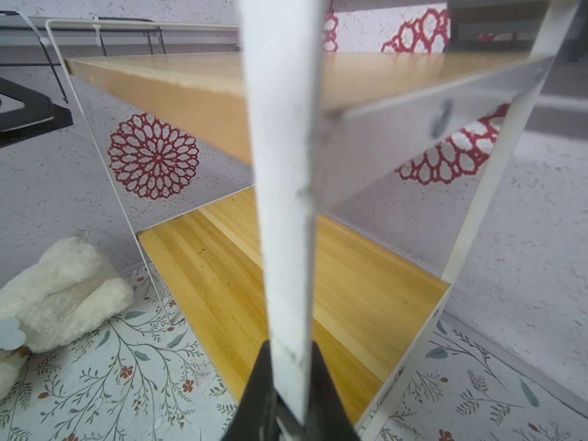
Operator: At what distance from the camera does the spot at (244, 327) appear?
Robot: It's 19.8 centimeters away.
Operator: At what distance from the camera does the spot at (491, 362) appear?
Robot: It's 34.2 centimeters away.
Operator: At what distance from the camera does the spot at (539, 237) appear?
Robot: It's 30.8 centimeters away.
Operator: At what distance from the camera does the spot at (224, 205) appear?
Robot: It's 32.9 centimeters away.
